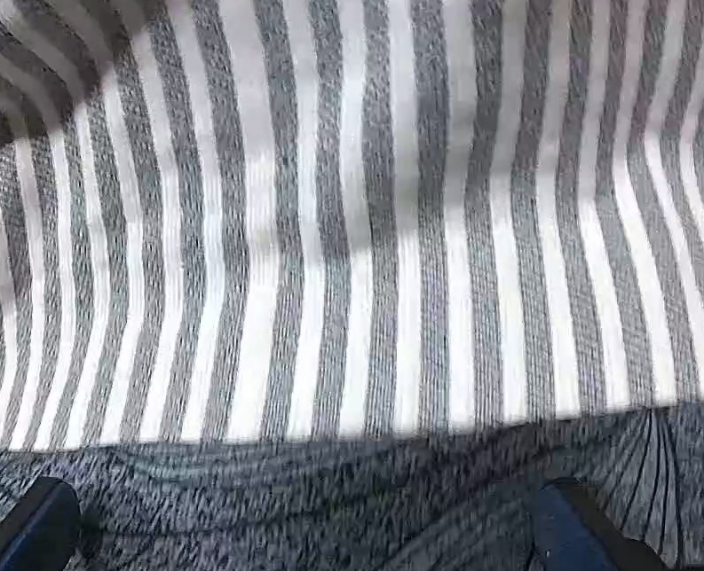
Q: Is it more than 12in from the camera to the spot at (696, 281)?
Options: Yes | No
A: No
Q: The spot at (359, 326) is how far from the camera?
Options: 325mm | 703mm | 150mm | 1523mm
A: 150mm
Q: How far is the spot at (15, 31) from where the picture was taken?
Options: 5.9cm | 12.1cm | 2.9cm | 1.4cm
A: 12.1cm
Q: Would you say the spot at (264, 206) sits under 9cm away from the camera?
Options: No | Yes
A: No
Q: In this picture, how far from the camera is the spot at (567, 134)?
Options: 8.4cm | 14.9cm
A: 14.9cm
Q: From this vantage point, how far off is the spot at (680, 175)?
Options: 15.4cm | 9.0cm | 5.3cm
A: 15.4cm
